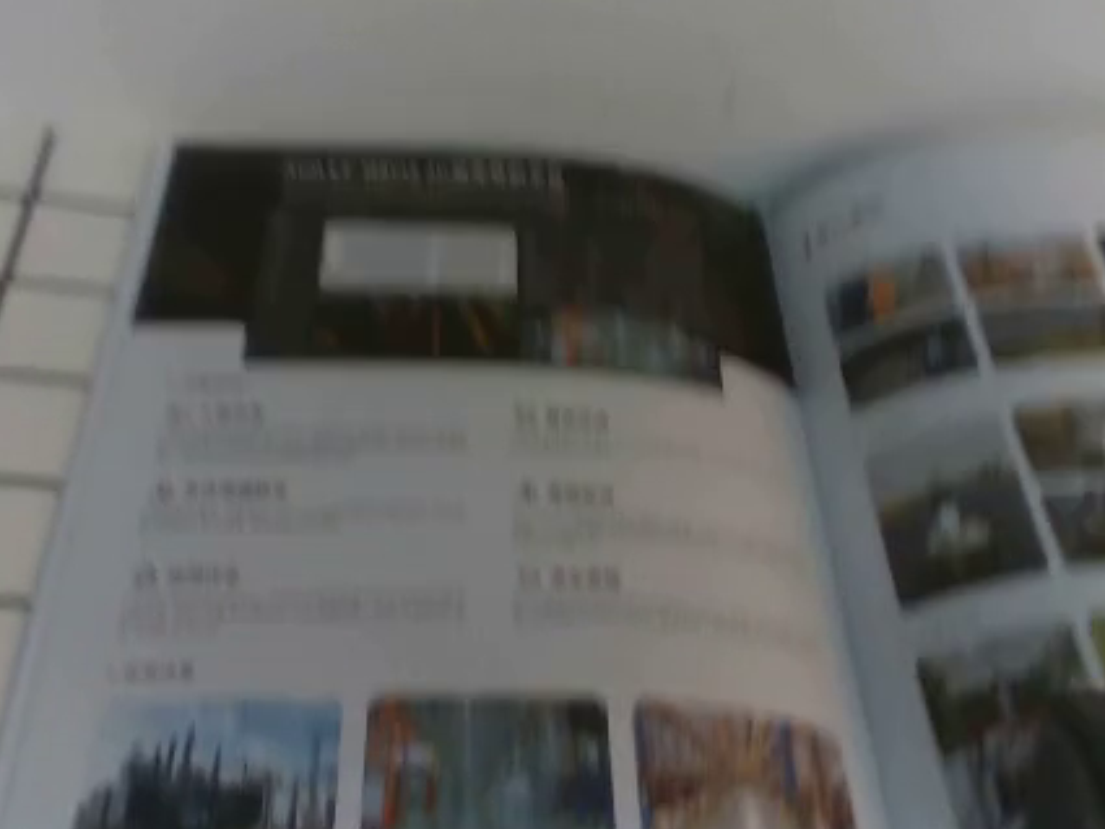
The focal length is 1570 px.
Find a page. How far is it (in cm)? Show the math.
Location: (432, 648)
Edge pixels: (50, 552), (819, 571)
Size in the image = sqrt((819 - 50)**2 + (571 - 552)**2) = 769 px
Actual size ~ 20.4 cm
Depth = focal length * actual size / size in the image = 1570 * 20.4 / 769 = 41.6 cm
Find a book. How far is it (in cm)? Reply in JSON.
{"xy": [583, 562], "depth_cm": 40.9}
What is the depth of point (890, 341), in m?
0.480
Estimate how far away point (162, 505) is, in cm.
41.7
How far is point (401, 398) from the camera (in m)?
0.446
